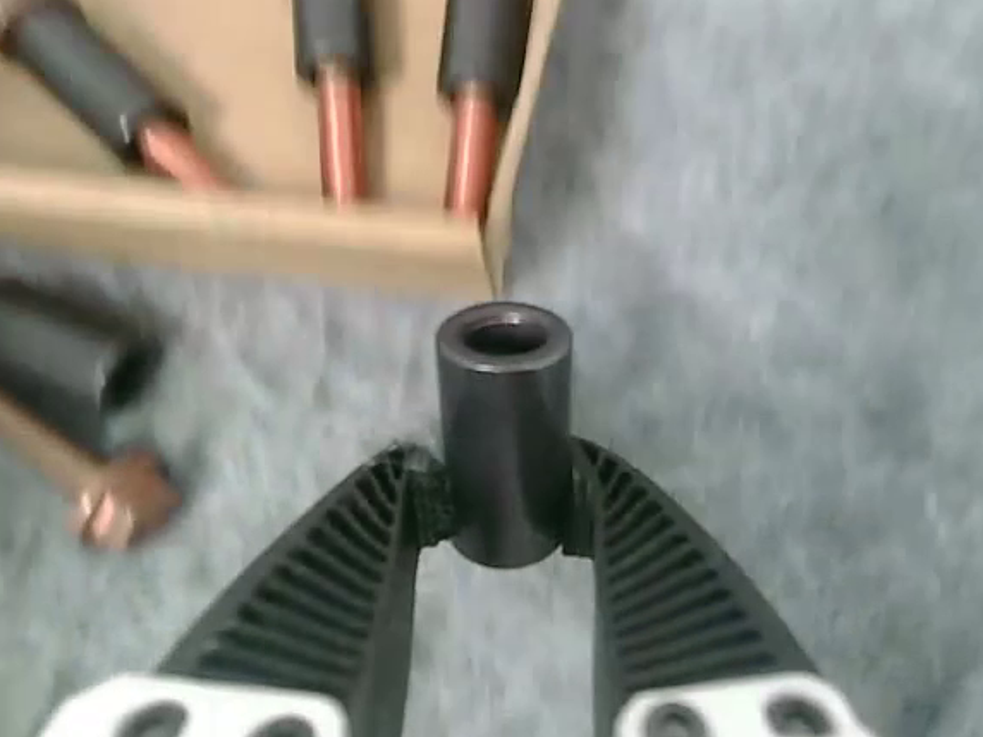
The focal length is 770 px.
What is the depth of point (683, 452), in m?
0.17
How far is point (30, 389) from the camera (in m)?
0.17
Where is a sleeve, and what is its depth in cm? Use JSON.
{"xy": [502, 433], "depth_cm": 10.6}
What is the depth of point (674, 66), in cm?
18.8
